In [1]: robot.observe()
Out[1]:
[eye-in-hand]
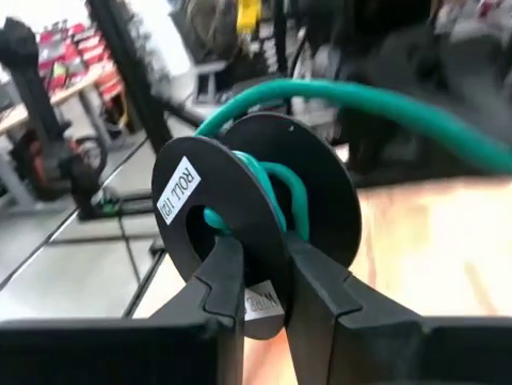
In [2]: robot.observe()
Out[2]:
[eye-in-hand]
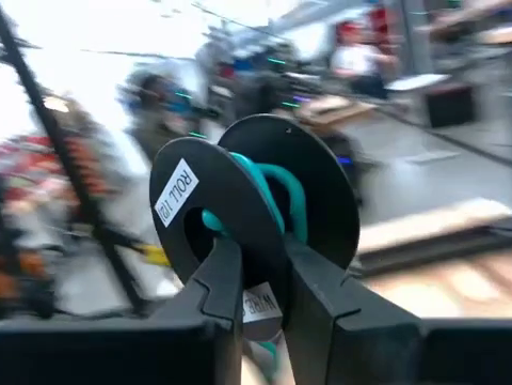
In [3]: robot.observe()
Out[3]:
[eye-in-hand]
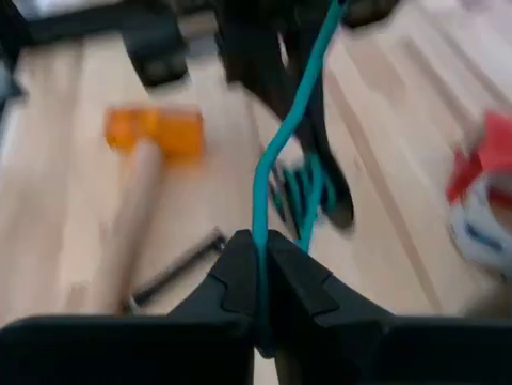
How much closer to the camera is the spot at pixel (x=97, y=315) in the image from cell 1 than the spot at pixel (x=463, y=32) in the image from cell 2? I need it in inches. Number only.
111.1
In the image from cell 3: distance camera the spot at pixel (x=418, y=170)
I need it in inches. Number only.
13.8
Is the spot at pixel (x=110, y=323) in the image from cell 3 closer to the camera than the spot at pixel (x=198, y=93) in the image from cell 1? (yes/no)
Yes
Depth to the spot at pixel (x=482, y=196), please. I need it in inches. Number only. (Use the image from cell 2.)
93.7
